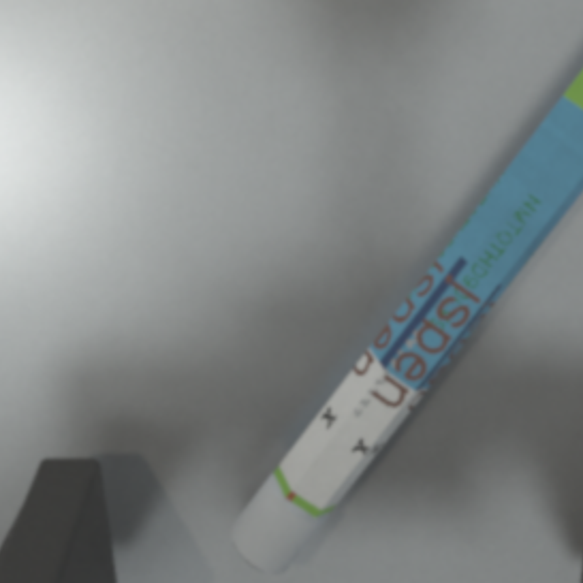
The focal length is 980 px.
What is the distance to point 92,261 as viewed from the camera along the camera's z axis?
0.494 ft

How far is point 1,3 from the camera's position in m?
0.140

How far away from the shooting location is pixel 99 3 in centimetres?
13.9

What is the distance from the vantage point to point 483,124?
0.458 ft

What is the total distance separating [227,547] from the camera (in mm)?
163

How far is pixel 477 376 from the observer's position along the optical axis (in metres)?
0.151

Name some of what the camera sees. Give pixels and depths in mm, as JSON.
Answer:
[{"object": "pencil", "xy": [500, 235], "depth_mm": 134}]
